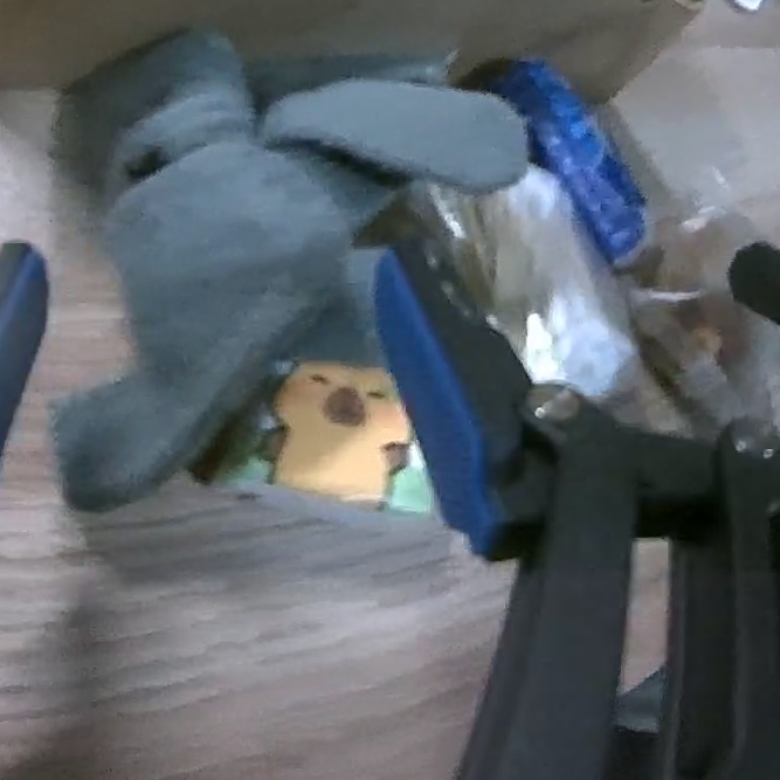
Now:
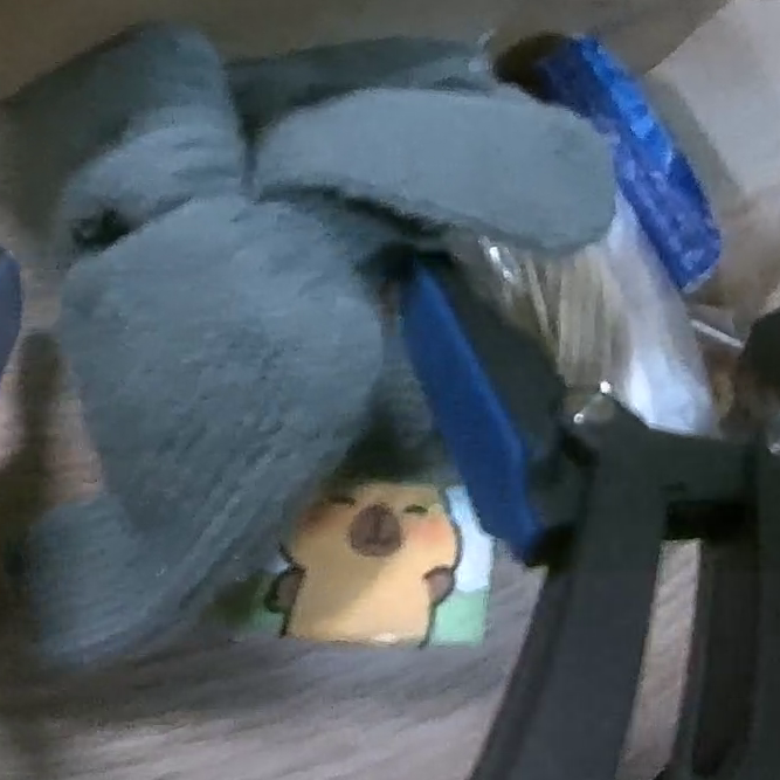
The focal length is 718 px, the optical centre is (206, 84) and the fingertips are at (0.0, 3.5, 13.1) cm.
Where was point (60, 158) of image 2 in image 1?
[114, 121]
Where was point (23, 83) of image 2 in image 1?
[86, 71]
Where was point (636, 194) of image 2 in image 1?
[572, 184]
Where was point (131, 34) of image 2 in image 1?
[172, 36]
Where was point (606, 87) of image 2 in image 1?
[547, 97]
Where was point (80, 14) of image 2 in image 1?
[138, 17]
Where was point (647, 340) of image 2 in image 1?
[568, 282]
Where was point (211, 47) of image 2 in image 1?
[232, 47]
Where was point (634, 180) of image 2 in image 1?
[571, 173]
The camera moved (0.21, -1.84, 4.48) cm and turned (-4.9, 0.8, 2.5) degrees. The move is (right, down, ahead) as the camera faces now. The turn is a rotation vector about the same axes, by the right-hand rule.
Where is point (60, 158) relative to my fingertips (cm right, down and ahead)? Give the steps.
In image 1: (114, 121)
Lens distortion: small
Without the rotation = (114, 121) rotated by (4.9, -0.8, -2.5) degrees = (104, 64)
Parallax in y = 64 - 158 = -94 px
Pixels from centre = 64 - 84 = -20 px
Depth = (focal length * move down - pixels from centre * move ahead) / parallax = (718 * (-1.84) - (-20) * 4.48) / (-94) = (-1321.12 - (-89.6)) / (-94) = -1231.52 / (-94) = 13.1 cm
Right of the camera = (x - centre x) * depth / focal length = (60 - 206) * 13.1 / 718 = -2.7 cm
Down from the camera = (y - centre y) * depth / focal length = (158 - 84) * 13.1 / 718 = 1.4 cm
From the fingertips = (right, down, depth) - fingertips = (-2.7, 1.4, 13.1) - (0.0, 3.5, 13.1) = (-2.7, -2.1, 0.0) cm
Between the fingers? no
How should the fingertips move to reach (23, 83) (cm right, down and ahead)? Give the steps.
In image 1: (86, 71)
Lens distortion: small
Without the rotation = (86, 71) rotated by (4.9, -0.8, -2.5) degrees = (73, 15)
Parallax in y = 15 - 83 = -68 px
Pixels from centre = 15 - 84 = -69 px
Depth = (focal length * move down - pixels from centre * move ahead) / parallax = (718 * (-1.84) - (-69) * 4.48) / (-68) = (-1321.12 - (-309.12)) / (-68) = -1012 / (-68) = 14.9 cm
Right of the camera = (x - centre x) * depth / focal length = (23 - 206) * 14.9 / 718 = -3.8 cm
Down from the camera = (y - centre y) * depth / focal length = (83 - 84) * 14.9 / 718 = 0.0 cm
From the fingertips = (right, down, depth) - fingertips = (-3.8, 0.0, 14.9) - (0.0, 3.5, 13.1) = (-3.8, -3.5, 1.8) cm
Between the fingers? no
